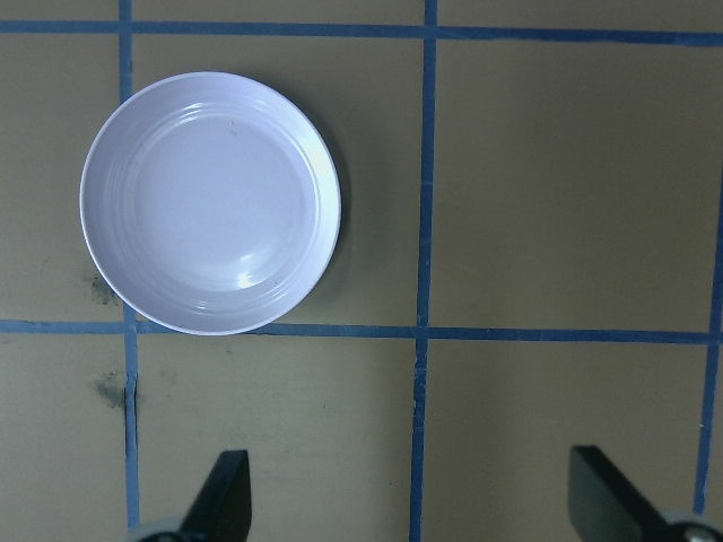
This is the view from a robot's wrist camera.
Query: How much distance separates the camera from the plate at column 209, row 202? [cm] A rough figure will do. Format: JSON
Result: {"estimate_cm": 42}
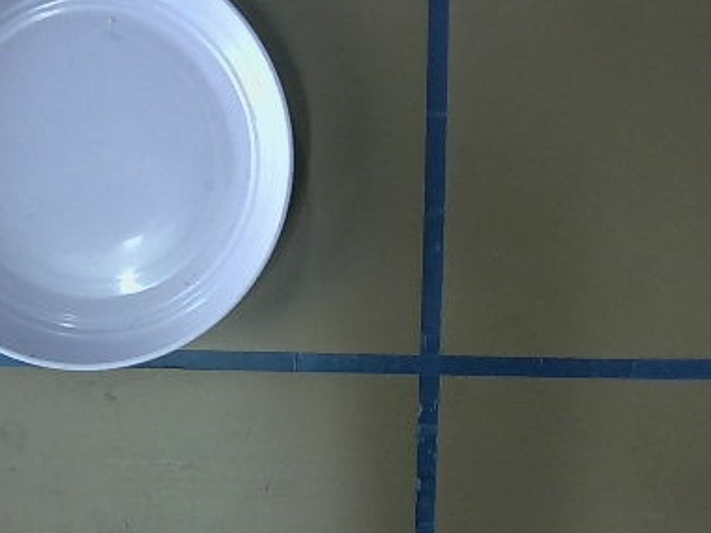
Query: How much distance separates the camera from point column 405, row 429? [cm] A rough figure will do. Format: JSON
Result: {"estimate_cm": 43}
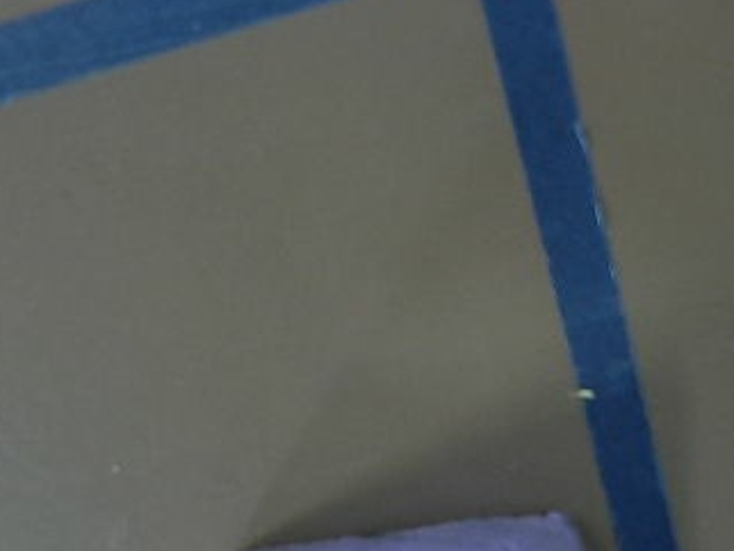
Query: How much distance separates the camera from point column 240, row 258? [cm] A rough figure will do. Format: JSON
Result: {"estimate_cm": 17}
